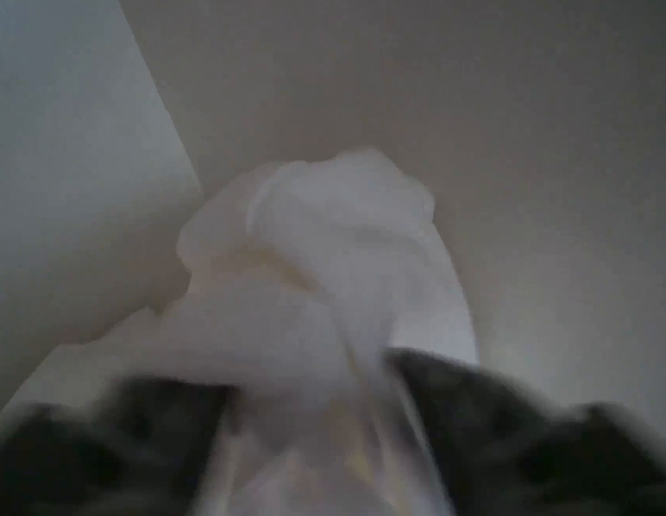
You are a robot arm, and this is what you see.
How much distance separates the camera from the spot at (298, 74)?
203 mm
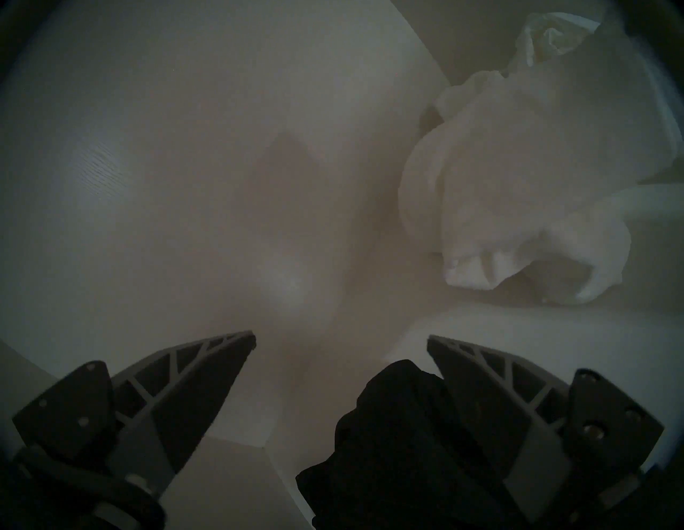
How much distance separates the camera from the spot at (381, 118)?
519 mm
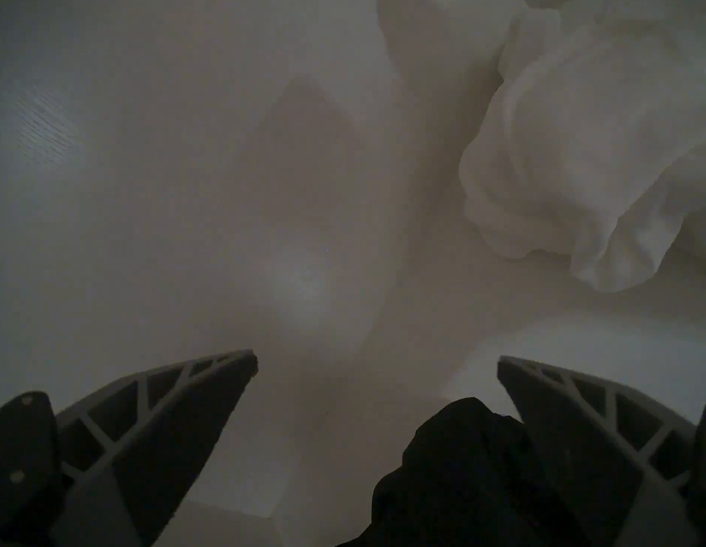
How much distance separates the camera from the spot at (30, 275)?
292 mm
